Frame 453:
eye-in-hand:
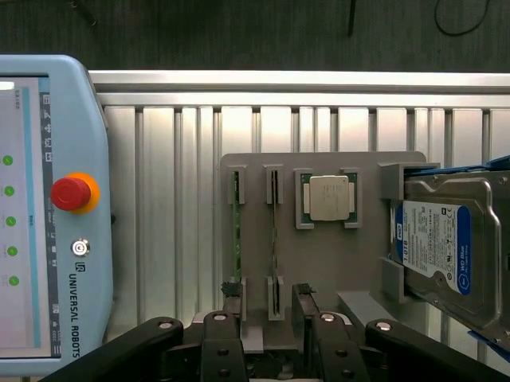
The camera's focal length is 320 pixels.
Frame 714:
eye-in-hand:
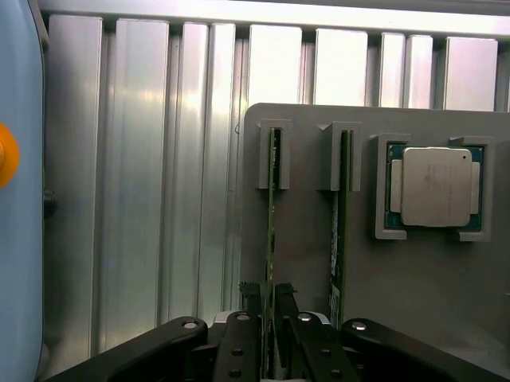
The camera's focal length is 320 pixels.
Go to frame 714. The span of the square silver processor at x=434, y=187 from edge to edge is 0.038 metres.
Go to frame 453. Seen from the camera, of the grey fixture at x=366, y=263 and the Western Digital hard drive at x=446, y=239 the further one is the grey fixture.
